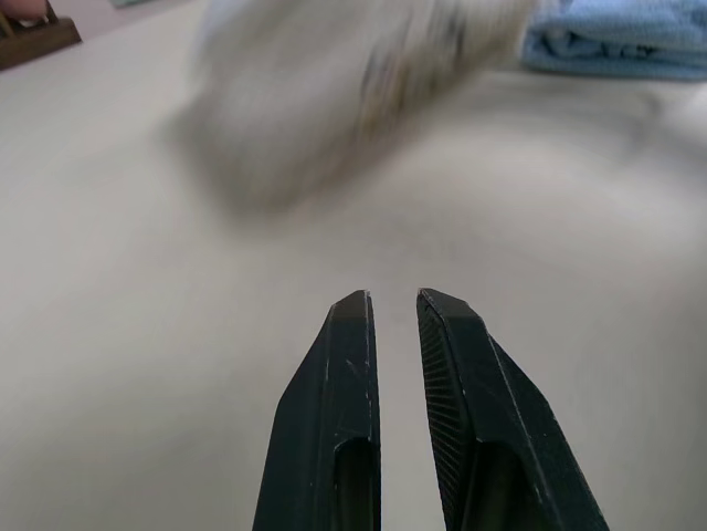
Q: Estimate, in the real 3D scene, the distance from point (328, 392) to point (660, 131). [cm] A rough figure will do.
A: 30 cm
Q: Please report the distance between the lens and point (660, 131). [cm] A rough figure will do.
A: 27 cm
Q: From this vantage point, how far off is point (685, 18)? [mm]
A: 288 mm
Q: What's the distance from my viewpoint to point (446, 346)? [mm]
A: 72 mm
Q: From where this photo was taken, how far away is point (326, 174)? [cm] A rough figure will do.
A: 24 cm
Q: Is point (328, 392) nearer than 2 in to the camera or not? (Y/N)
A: N
